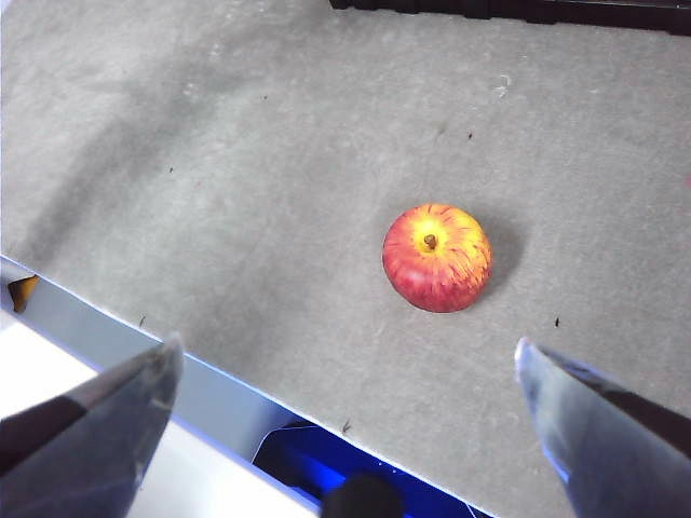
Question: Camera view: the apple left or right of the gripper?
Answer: right

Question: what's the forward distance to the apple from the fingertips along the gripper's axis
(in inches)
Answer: 6.8

